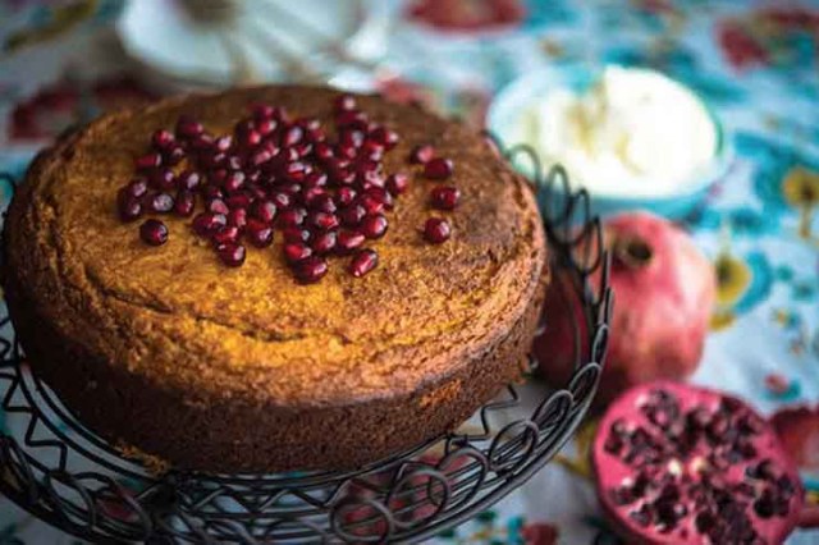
The camera sees pixel [329, 183] at a depth of sixty-one centimetres.
In camera coordinates, the pile of pomegranate seed has a depth of sixty centimetres.
The 3D distance between the blue rimmed bowl at [599, 201] and the whipped cream at [622, 133] comes to five centimetres.
From pixel [509, 344] to pixel [571, 127] it is twenty-two centimetres.
The whole pomegranate at [640, 307] appears at a camera distance of sixty-six centimetres.
The range from the camera to the whipped cream is seventy-six centimetres.
The blue rimmed bowl has a depth from the camera of seventy-three centimetres.
The distance from the camera to pixel [407, 243] is fifty-nine centimetres.
